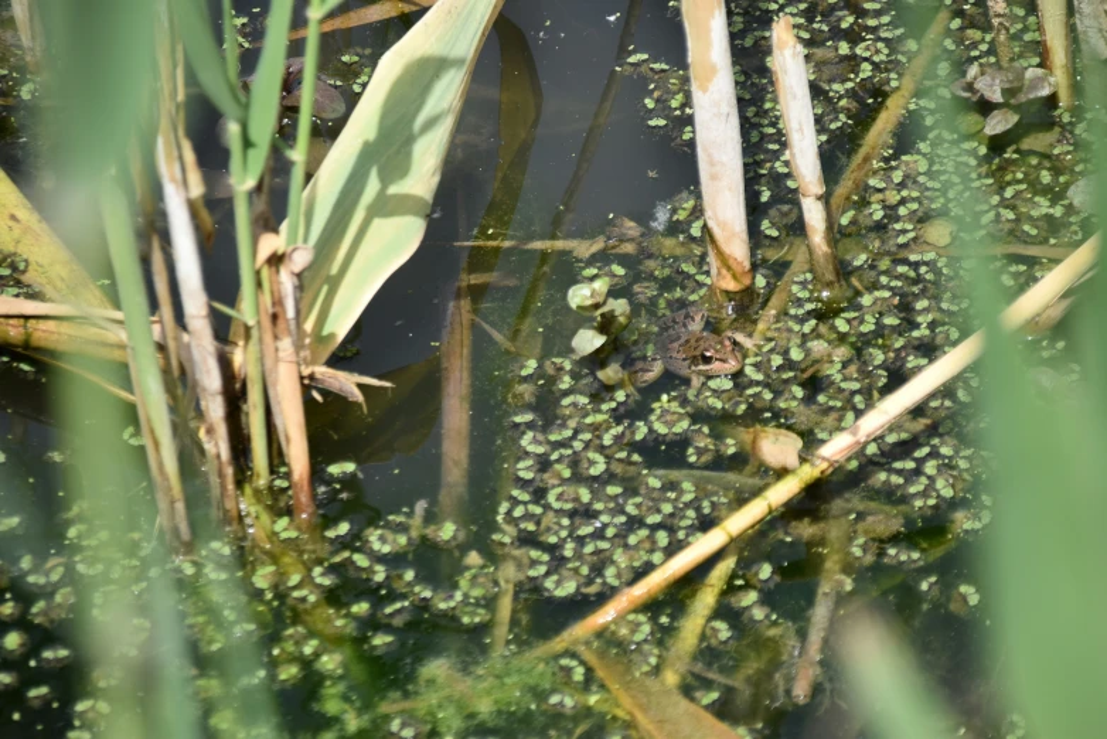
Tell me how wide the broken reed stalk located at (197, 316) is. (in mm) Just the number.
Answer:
9
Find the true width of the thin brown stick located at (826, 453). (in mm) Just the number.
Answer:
9
